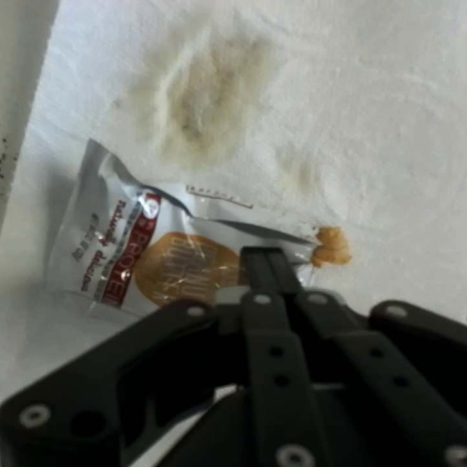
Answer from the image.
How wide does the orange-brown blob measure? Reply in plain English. Probably around 1.3 centimetres.
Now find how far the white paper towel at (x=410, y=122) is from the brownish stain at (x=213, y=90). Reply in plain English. Somewhere around 7.0 centimetres.
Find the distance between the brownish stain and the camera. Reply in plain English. That's 16.7 centimetres.
